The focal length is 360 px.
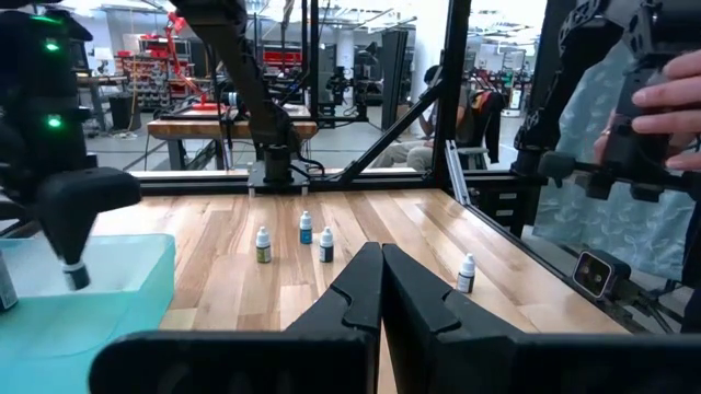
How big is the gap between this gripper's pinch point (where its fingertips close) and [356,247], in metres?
0.423

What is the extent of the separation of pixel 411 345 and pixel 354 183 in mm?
722

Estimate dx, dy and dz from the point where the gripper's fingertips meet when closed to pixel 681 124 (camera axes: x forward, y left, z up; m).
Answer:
(0.152, -0.235, 0.076)

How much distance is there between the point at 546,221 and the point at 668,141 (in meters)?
1.930

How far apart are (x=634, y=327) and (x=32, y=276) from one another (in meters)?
0.658

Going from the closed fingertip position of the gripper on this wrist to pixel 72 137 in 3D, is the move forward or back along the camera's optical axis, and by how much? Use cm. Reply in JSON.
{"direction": "forward", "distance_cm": 18.4}

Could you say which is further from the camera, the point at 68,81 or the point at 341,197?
the point at 341,197

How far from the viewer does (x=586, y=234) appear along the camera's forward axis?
1.841 meters

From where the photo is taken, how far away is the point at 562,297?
427 millimetres

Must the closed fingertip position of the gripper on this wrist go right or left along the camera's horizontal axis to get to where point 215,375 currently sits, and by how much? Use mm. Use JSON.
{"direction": "left", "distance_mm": 24}

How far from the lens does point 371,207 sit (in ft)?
2.264

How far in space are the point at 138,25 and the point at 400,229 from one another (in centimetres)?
423.5

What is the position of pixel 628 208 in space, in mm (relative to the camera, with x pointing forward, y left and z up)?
(1640, -1284, -37)

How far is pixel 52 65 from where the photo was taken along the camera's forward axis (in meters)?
0.282

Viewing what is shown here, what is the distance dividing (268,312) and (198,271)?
0.441 ft

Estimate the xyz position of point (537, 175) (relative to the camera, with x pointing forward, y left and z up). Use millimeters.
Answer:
(885, -461, 62)

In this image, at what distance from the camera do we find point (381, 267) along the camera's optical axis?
8.6cm

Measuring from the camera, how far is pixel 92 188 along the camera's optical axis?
274mm

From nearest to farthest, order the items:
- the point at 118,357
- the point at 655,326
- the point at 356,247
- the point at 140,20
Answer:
the point at 118,357 < the point at 655,326 < the point at 356,247 < the point at 140,20

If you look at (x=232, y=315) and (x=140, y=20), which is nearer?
(x=232, y=315)

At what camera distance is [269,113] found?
2.158 ft

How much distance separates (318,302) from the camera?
0.068 m

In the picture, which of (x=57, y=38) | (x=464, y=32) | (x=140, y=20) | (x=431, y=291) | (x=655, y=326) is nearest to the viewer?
(x=431, y=291)

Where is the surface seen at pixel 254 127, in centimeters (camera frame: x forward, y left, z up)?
(68.2, 19.0, 14.1)

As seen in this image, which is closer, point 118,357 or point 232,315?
point 118,357

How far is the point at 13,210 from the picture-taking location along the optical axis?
52.8 cm

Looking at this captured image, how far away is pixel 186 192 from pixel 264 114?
24.4cm
